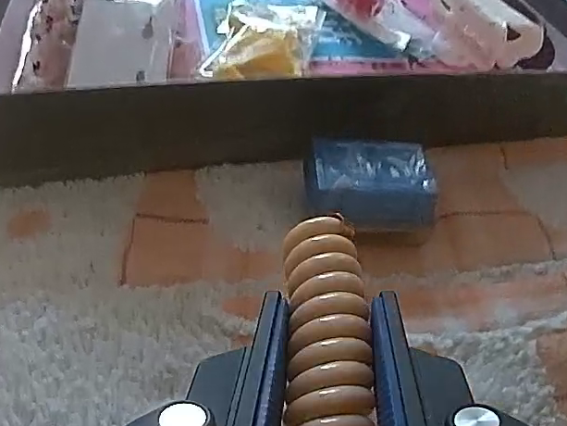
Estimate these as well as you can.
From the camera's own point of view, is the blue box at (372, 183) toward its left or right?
right
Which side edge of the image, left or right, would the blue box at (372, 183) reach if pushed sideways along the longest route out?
left
